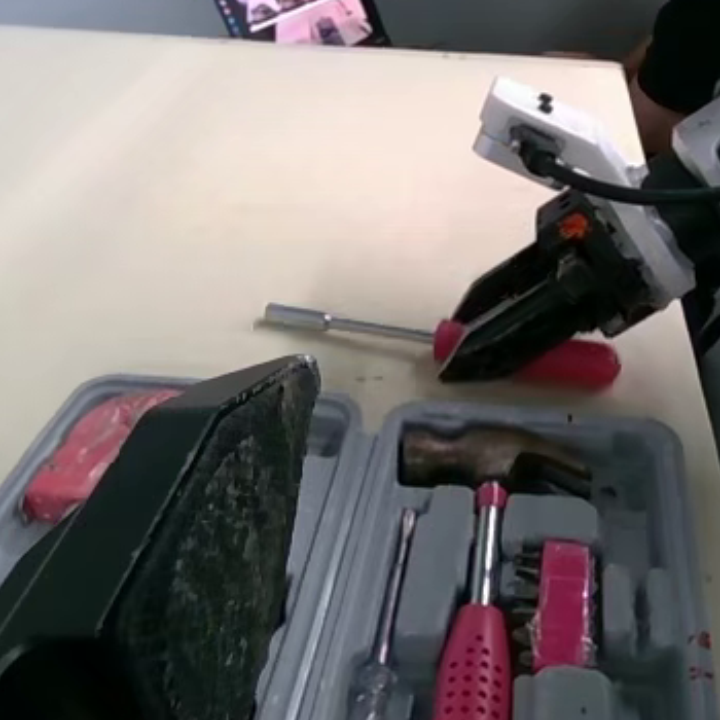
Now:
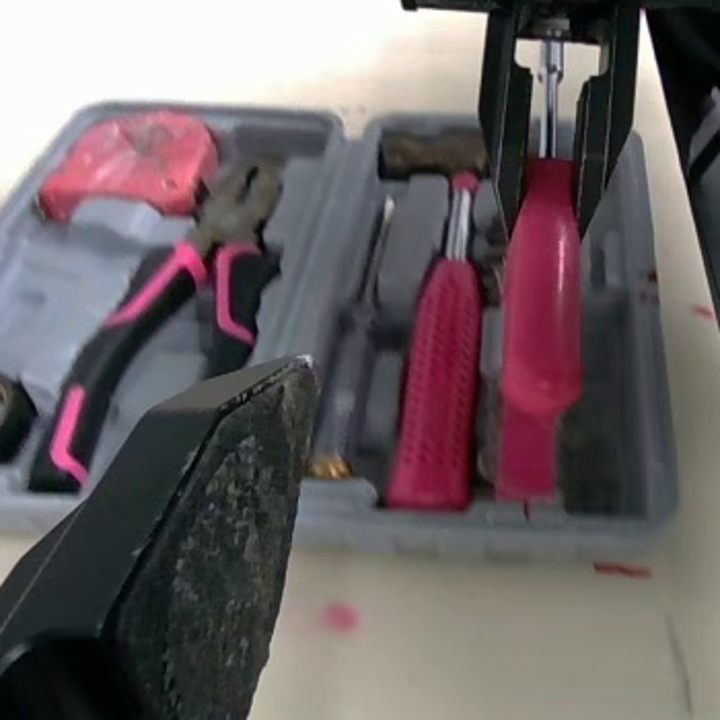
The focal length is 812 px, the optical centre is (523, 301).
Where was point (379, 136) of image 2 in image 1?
[399, 429]
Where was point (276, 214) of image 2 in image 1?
hidden
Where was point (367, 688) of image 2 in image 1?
out of view
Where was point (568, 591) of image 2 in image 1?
out of view
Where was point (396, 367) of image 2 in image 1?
out of view
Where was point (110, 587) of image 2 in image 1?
on the gripper
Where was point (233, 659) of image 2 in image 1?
on the gripper
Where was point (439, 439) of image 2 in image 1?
out of view
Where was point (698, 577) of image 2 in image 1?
out of view
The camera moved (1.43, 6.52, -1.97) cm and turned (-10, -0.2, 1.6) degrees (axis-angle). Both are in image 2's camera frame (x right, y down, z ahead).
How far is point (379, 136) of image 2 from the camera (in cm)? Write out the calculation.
Same point in image 1: (399, 429)
Lens distortion: small
Without the rotation = (399, 429) rotated by (10, 0.2, -1.6) degrees = (405, 290)
Disparity in y = 290 - 136 = 154 px
Pixels from centre = 290 - 301 = -11 px
Depth = (focal length * move down - pixels from centre * move ahead) / disparity = (812 * 6.52 - (-11) * (-1.97)) / 154 = (5294.24 - 21.67) / 154 = 5272.57 / 154 = 34.2 cm
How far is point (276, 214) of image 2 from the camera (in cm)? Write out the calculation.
Same point in image 1: hidden, so can't triangulate
Depth by eye ≈ 30.4 cm
